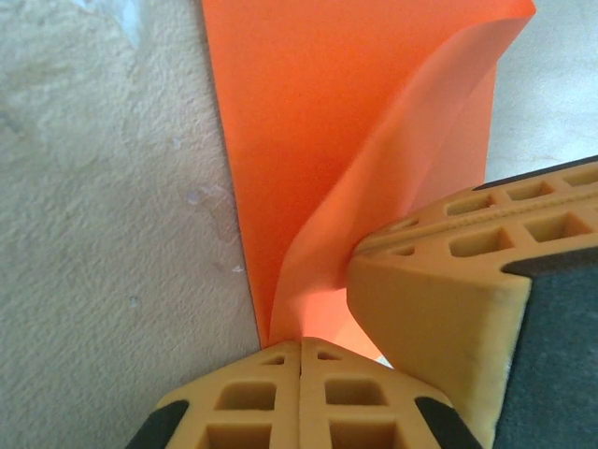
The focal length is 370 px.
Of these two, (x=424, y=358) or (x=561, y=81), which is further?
(x=561, y=81)

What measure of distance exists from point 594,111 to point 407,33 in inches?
6.38

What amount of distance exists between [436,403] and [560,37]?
0.15 metres

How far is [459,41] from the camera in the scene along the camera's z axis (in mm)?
98

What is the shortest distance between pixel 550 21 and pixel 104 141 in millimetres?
155

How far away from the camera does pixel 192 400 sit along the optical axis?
6.4cm

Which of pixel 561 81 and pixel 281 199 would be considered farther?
pixel 561 81

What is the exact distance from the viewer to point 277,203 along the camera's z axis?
0.07m

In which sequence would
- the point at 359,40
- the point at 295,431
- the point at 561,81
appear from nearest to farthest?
1. the point at 295,431
2. the point at 359,40
3. the point at 561,81

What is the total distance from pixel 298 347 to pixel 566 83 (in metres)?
0.16

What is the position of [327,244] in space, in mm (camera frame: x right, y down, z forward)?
(8, 5, 85)

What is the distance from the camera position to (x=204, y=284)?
0.236ft

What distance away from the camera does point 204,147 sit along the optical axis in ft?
0.21

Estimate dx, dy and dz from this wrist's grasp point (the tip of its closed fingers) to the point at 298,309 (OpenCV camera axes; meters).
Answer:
(0.000, -0.014, -0.007)

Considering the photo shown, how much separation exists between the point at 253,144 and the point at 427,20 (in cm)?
5.8

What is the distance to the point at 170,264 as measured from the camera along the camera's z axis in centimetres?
6.6

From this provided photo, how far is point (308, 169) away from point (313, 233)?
0.047ft

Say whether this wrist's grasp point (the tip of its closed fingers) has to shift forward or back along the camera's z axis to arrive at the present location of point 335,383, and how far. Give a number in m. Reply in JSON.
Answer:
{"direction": "back", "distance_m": 0.022}

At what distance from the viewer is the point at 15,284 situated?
0.172 ft

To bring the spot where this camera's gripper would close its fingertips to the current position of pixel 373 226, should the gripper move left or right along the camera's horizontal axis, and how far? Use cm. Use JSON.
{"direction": "right", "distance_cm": 1.9}

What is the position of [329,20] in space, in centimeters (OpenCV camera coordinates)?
(0.7, -4.0, 7.2)

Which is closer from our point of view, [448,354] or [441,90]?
[448,354]

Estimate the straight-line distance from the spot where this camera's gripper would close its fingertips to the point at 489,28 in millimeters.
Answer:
107

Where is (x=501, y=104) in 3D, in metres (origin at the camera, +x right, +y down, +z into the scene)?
(0.071, -0.041, 0.124)

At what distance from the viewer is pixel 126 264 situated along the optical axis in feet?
0.20

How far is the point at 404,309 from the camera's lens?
0.07 m

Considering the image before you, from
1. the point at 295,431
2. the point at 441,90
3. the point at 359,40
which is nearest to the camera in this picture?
the point at 295,431
